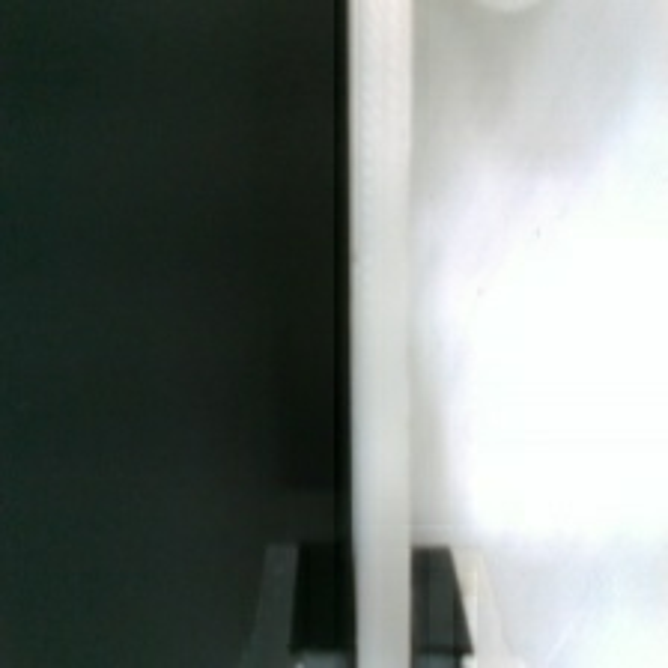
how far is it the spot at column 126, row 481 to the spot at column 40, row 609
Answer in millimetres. 26 millimetres
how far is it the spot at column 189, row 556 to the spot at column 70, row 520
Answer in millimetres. 25 millimetres
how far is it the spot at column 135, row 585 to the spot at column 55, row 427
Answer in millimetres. 25 millimetres
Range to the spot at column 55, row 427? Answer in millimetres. 97 millimetres
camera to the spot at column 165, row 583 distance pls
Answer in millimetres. 99 millimetres
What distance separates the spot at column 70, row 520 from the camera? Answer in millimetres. 98 millimetres
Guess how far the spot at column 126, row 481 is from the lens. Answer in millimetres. 97 millimetres
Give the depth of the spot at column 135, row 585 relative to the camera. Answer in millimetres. 99 millimetres
